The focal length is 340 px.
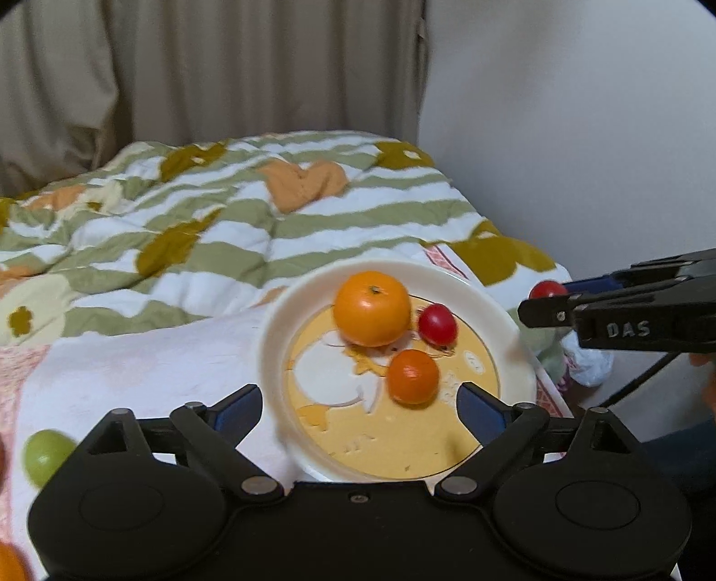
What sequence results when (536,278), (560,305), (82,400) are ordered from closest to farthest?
(560,305), (82,400), (536,278)

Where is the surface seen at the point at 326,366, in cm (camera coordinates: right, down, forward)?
(-2.3, 5.6, 24.7)

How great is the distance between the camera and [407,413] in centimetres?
22.5

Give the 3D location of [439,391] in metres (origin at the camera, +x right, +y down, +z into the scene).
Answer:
(0.060, 0.074, 0.238)

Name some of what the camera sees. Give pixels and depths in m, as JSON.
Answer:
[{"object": "plate", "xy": [277, 321], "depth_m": 0.245}]

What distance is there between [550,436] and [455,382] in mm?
164

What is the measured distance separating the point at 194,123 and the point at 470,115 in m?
0.981

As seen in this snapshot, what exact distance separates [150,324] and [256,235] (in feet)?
0.882

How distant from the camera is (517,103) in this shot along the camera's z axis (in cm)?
72.5

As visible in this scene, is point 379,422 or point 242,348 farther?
point 242,348

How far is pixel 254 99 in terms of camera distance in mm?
1083

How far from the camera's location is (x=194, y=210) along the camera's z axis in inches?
27.70

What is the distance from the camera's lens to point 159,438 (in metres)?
0.083

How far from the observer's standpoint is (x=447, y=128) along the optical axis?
104.7cm

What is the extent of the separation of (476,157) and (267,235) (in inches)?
27.33

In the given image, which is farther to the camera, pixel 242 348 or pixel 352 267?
pixel 352 267

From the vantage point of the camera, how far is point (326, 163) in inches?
32.47

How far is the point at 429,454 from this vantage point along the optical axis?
20.2 cm
